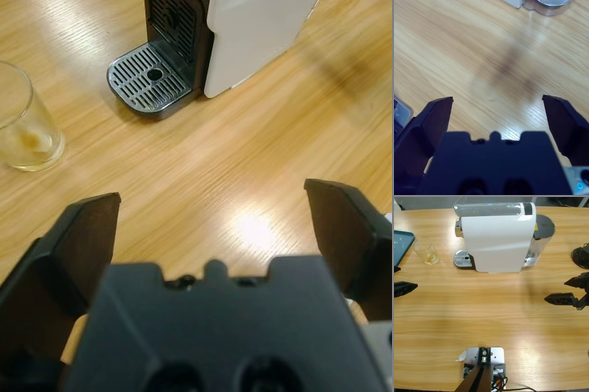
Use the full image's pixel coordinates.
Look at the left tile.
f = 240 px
**Question:** Which is nearer in depth, the tumbler at (3, 113) or the coffee at (30, 142)?
**Answer:** The coffee.

**Question:** Which object has the greater depth, pixel (315, 151) or pixel (110, 180)?
**Answer:** Pixel (315, 151).

**Question:** What is the true 3D distance from the tumbler at (3, 113) to pixel (315, 151)? Round it. Write numbers in words.
**Answer:** Thirty-eight centimetres.

**Question:** Is pixel (248, 338) nearer to the camera than pixel (378, 113), or the other way round?
**Answer:** Pixel (248, 338).

